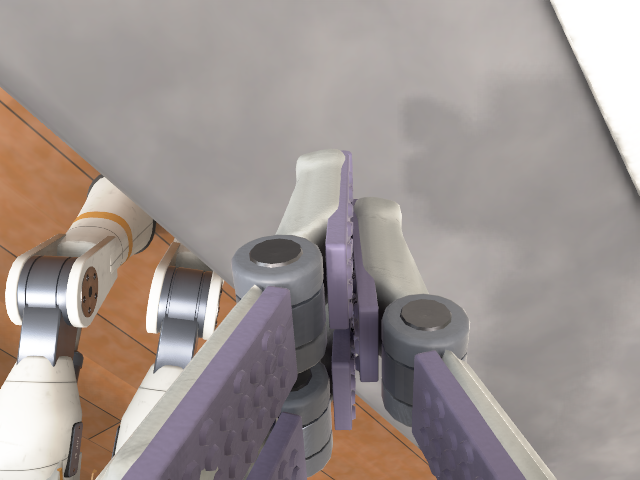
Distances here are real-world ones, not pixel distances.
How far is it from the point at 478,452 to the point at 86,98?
0.210 meters

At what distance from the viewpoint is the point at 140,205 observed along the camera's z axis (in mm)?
268

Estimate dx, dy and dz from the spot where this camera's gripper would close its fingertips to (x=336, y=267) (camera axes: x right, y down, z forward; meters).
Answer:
(-0.005, 0.000, -0.037)

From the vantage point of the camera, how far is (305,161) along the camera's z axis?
0.128 metres

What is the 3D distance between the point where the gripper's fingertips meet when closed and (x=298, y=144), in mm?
119

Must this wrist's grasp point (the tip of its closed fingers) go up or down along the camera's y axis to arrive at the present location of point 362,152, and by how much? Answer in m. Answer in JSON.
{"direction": "up", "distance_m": 0.043}

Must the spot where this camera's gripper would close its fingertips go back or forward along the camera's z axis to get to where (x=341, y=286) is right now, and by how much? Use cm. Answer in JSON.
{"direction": "back", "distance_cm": 3.5}

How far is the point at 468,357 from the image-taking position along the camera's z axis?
0.331 meters

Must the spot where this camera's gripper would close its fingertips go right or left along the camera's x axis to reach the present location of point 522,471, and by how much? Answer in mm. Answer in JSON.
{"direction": "right", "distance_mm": 17}

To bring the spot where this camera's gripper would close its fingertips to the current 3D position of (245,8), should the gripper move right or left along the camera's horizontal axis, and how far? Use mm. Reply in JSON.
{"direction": "left", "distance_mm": 35}

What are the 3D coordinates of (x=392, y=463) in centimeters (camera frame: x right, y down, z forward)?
(22.5, 69.4, 173.3)

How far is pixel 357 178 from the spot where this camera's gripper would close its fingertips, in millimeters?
125

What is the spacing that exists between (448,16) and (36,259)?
2.172 feet

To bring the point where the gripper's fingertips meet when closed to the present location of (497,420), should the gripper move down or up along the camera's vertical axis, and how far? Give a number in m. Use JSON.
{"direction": "down", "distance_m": 0.020}

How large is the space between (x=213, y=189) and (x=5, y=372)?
4.697 ft

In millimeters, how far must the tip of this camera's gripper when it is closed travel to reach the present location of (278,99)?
117

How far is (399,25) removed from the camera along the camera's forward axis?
0.211 metres

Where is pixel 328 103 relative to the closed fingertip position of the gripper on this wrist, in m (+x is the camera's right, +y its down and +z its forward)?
(-0.004, -0.061, 0.097)

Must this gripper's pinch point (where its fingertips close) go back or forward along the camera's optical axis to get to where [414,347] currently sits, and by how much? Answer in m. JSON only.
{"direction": "back", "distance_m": 0.042}

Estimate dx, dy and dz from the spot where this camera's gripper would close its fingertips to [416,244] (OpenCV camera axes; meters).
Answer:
(0.040, -0.003, 0.144)
